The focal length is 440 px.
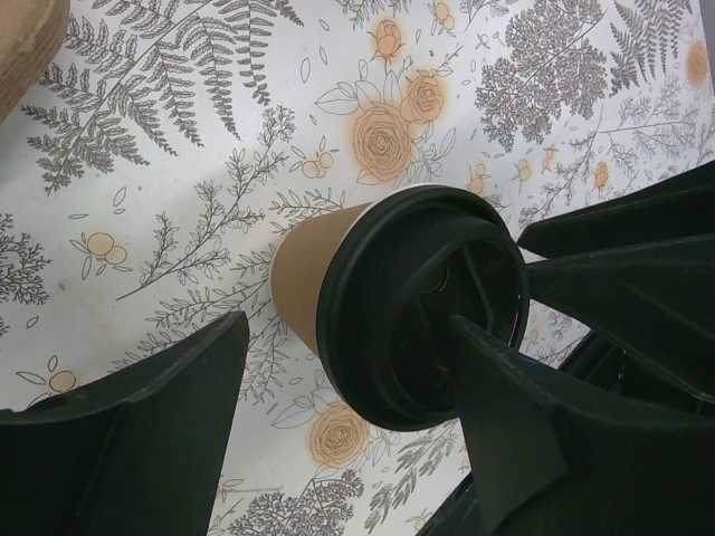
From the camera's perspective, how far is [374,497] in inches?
10.95

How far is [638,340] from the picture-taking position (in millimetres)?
161

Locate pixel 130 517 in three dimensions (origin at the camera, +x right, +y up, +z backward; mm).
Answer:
(-37, -42, -74)

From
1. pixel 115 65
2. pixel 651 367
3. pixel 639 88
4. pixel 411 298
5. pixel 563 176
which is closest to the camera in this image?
pixel 411 298

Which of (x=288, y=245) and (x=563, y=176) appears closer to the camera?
(x=288, y=245)

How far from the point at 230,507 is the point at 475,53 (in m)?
0.303

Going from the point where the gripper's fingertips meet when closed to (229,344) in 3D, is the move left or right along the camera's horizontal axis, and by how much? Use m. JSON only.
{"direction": "left", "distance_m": 0.033}

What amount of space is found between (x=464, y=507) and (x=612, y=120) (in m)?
0.327

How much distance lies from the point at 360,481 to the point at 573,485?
0.230 metres

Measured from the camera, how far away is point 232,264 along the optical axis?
0.708 ft

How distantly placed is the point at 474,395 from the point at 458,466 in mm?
230

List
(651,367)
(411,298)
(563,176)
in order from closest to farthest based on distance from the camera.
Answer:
1. (411,298)
2. (651,367)
3. (563,176)

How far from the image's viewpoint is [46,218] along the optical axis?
17.6cm

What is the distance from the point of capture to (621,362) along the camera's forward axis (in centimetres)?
38.5

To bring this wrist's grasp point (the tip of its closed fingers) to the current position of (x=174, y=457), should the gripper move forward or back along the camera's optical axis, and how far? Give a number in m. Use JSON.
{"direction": "back", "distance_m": 0.060}

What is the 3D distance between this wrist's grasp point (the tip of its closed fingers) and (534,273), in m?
0.075

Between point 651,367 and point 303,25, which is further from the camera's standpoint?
point 303,25

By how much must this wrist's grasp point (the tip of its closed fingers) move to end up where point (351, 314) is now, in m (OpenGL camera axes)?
(0.002, 0.005, 0.017)

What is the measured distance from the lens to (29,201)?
17.3 cm

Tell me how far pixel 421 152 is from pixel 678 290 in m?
0.158

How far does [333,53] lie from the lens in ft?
0.749

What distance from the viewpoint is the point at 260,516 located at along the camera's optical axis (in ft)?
0.787

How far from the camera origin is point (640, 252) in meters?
0.145

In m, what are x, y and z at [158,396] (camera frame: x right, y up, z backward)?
(-0.035, -0.023, -0.081)

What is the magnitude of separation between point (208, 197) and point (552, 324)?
0.279 meters

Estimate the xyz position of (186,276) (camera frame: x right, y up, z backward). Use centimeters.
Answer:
(-7.7, -0.2, -20.6)

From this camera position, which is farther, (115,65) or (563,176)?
(563,176)
